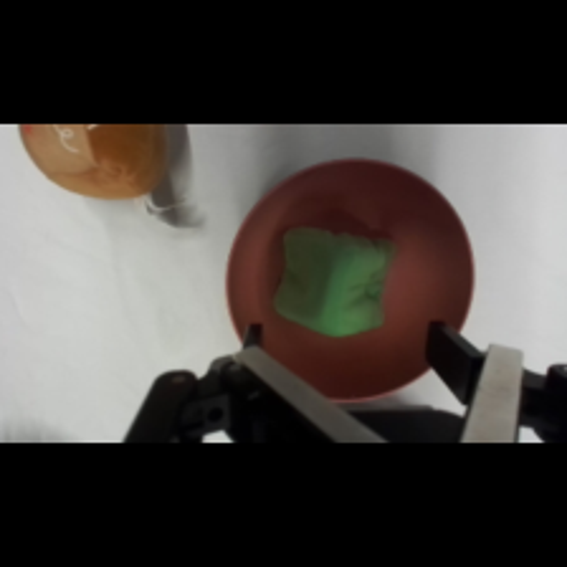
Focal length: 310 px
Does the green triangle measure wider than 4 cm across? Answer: yes
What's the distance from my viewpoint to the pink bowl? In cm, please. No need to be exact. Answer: 22 cm
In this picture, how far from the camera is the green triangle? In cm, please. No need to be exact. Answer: 22 cm
